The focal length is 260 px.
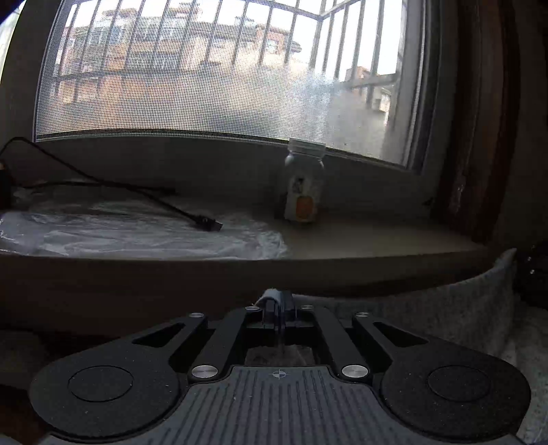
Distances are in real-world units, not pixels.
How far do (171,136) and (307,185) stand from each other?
15.7cm

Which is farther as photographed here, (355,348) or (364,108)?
(364,108)

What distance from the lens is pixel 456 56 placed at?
0.310 meters

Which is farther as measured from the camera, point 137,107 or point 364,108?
point 364,108

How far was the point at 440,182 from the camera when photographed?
15.45 inches

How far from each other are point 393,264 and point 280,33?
12.44 inches

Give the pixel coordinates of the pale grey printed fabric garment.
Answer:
(428,315)

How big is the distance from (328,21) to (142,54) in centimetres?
25.9

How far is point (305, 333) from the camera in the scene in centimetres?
9.5

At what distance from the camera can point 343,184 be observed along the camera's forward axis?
344 mm

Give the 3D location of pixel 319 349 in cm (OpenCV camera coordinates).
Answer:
(1.4, 4.1, 8.0)

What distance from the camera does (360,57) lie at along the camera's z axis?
31.1cm

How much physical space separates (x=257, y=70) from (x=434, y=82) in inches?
12.13

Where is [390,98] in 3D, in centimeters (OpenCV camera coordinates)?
(18.7, -22.0, 35.6)

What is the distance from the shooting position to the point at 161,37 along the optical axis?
0.220 meters

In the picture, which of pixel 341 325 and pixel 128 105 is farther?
pixel 128 105

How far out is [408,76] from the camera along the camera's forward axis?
345mm

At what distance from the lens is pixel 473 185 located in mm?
330
